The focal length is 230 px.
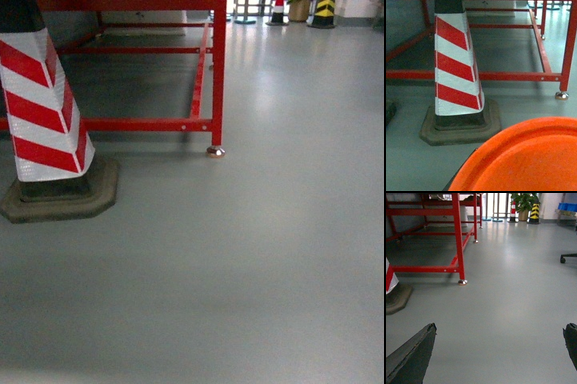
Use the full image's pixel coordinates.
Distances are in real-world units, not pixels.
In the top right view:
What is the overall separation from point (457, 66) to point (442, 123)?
268mm

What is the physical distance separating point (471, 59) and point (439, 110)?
26.3 centimetres

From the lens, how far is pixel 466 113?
39.44 inches

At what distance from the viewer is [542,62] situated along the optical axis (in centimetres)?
143.7

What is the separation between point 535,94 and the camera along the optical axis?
4.426 feet

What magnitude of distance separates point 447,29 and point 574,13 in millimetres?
608

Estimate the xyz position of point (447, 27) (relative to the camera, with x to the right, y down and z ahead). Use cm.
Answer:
(-12.6, -25.6, 88.3)

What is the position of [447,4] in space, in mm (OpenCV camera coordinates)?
(-122, -330, 858)

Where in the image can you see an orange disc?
(564, 180)

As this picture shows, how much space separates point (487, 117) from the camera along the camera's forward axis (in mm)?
1087

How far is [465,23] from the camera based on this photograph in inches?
35.29

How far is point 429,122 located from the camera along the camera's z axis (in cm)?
109.3

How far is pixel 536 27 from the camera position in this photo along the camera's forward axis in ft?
7.88

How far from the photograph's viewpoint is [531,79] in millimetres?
1252
